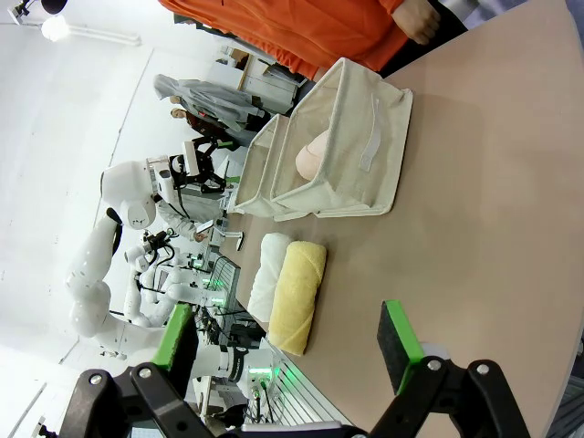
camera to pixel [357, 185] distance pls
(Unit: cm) 46.9 cm.
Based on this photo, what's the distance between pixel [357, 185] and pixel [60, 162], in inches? 197.4 in.
